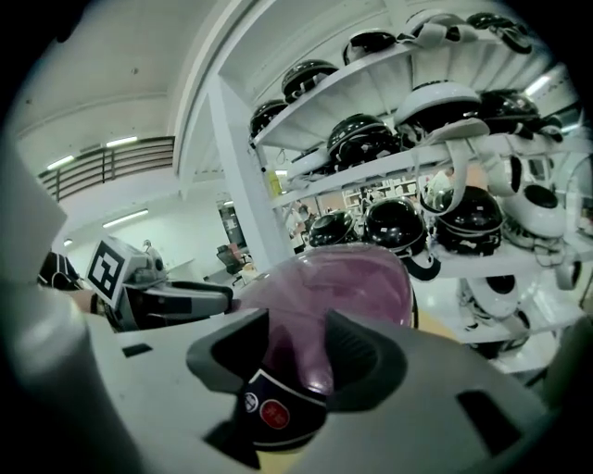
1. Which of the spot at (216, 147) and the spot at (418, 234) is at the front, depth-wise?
The spot at (418, 234).
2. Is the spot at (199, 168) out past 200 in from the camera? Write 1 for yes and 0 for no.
0
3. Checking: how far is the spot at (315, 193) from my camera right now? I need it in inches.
25.7 in.
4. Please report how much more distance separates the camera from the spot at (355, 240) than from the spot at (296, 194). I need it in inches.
8.0 in.
